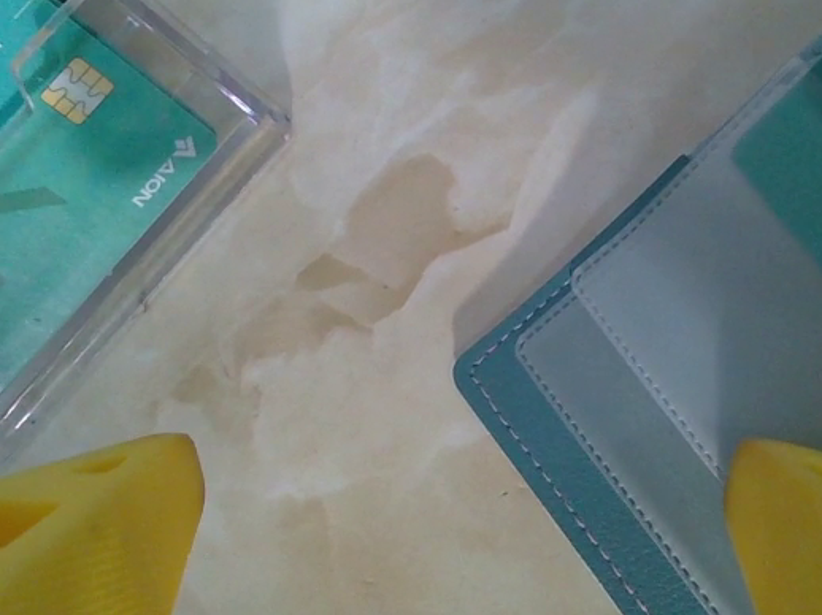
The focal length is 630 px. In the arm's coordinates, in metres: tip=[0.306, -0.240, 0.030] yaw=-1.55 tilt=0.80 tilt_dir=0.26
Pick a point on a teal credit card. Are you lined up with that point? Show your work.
Teal credit card: at (86, 165)
Spot straight below the gripper: (489, 467)
Gap right in the image ~ -0.079 m
Gap up in the image ~ 0.058 m
Image right, in the arm's axes = (cos(yaw), sin(yaw)) = (cos(-1.55), sin(-1.55)) = (0.021, -1.000)
Image up, in the arm's axes = (-sin(yaw), cos(yaw)) = (1.000, 0.021)
Move = gap right * image right + gap up * image up = -0.079 * (0.021, -1.000) + 0.058 * (1.000, 0.021) = (0.056, 0.080) m
Goal = tip + move = (0.306, -0.240) + (0.056, 0.080) = (0.362, -0.160) m
Length of the move = sqrt(0.056**2 + 0.080**2) = 0.098 m
Lined up (within 0.02 m)? 0.098 >= 0.02, so no
